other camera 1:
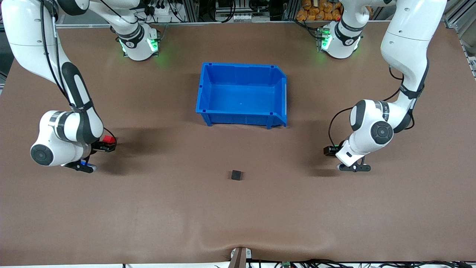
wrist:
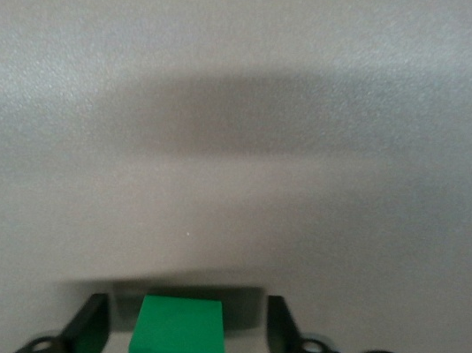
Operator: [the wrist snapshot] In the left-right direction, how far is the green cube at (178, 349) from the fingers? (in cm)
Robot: left 0.1
